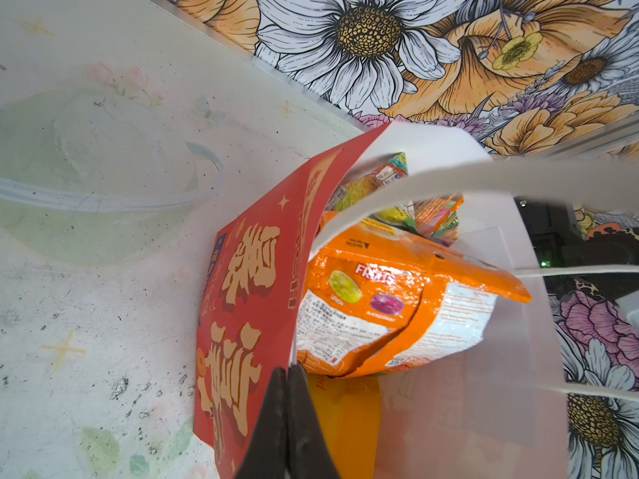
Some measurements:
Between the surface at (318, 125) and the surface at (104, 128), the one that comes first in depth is the surface at (104, 128).
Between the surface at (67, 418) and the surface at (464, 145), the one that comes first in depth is the surface at (464, 145).
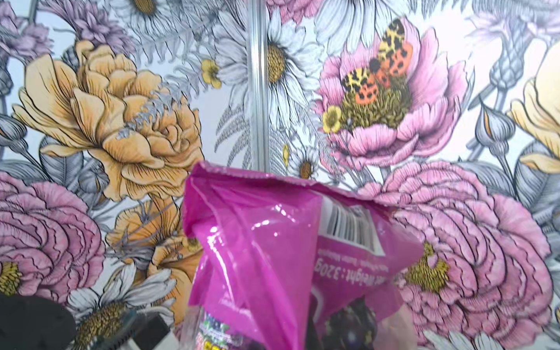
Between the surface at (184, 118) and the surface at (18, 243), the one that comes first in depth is the surface at (18, 243).
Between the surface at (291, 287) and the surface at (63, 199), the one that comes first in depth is the surface at (291, 287).
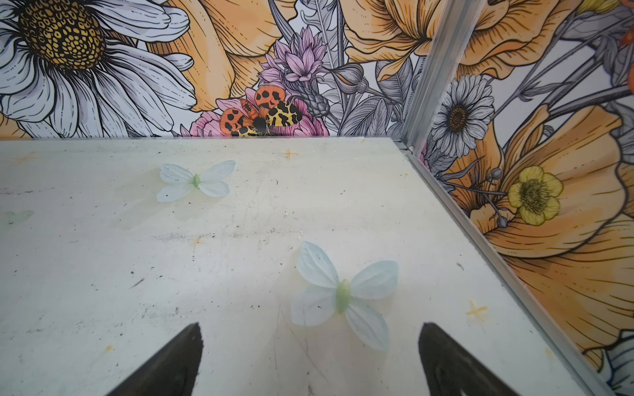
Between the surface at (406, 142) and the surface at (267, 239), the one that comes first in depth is the surface at (267, 239).
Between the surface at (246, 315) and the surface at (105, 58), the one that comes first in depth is the surface at (246, 315).
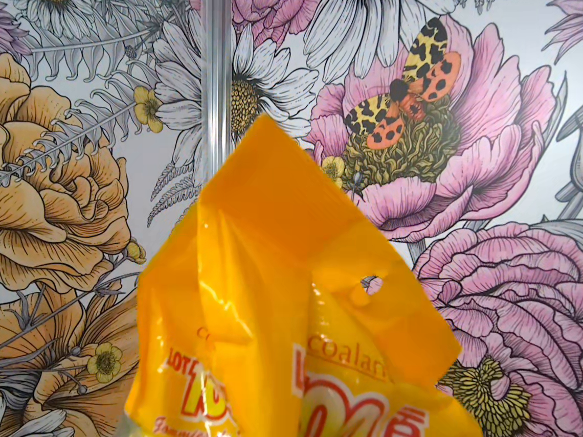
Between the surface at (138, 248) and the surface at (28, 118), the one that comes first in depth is the surface at (28, 118).
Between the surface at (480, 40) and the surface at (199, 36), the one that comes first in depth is the surface at (480, 40).
